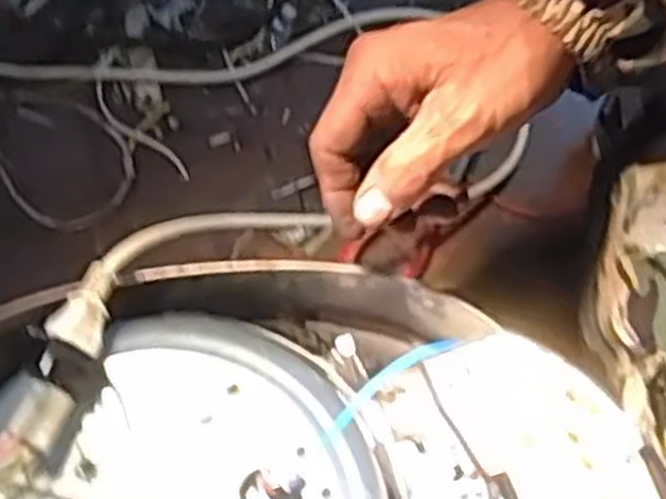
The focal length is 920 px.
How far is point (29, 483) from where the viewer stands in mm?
417

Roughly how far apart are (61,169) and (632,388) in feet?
1.364

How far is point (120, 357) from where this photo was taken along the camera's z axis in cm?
43.6

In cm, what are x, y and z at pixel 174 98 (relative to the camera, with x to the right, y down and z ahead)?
(-11.3, -10.7, 66.8)

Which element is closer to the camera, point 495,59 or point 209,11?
point 495,59

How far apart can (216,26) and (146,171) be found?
122 mm

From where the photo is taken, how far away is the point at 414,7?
0.670m

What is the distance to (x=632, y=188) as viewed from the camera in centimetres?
43.9

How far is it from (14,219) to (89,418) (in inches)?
10.75

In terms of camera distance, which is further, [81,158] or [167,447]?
[81,158]

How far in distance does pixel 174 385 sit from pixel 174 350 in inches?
0.69

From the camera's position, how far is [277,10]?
0.682 m

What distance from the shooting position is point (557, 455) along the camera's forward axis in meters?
0.334

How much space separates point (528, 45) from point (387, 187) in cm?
8.1

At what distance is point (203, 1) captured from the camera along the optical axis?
27.25 inches

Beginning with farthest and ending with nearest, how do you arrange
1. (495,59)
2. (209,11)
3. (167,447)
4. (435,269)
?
(209,11), (435,269), (167,447), (495,59)

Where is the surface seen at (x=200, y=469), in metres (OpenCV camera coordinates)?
(-0.062, 0.103, 0.425)

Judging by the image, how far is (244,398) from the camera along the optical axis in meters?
0.435

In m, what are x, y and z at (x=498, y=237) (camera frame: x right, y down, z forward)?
(0.113, -0.007, 0.622)

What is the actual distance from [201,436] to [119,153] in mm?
288

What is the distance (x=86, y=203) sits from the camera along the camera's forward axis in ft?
2.120

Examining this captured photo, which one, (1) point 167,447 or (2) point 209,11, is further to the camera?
(2) point 209,11

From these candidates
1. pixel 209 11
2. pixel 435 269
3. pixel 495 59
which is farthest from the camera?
pixel 209 11
